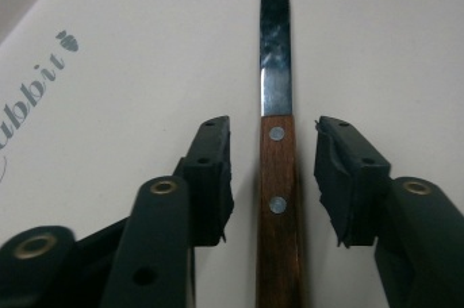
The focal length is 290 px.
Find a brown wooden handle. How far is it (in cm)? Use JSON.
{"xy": [279, 262], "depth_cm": 8.8}
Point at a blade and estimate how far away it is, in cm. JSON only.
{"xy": [275, 10], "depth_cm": 14.4}
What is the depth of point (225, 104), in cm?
13.3
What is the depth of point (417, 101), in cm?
12.0
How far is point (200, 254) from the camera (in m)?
0.11
